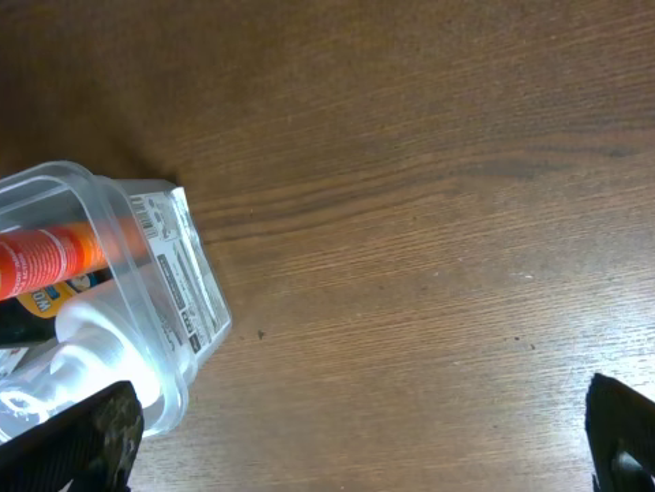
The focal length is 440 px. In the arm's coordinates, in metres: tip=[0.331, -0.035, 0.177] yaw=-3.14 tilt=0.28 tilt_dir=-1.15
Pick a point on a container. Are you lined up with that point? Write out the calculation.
Container: pixel (52, 196)
Where the gripper would land: (382, 248)
Gap right in the picture ≈ -0.155 m
Gap up in the picture ≈ 0.036 m
Picture right, in the arm's axes = (cos(yaw), sin(yaw)) = (cos(-3.14), sin(-3.14)) = (-1.000, -0.002)
Picture up, in the arm's axes = (-sin(yaw), cos(yaw)) = (0.002, -1.000)
Move = gap right × picture right + gap up × picture up = -0.155 × (-1.000, -0.002) + 0.036 × (0.002, -1.000) = (0.155, -0.036) m
Goal = tip + move = (0.331, -0.035) + (0.155, -0.036) = (0.486, -0.071) m
Length of the move = √(0.155² + (-0.036)²) = 0.159 m
Lined up (within 0.02 m)? 0.159 ≥ 0.02, so no
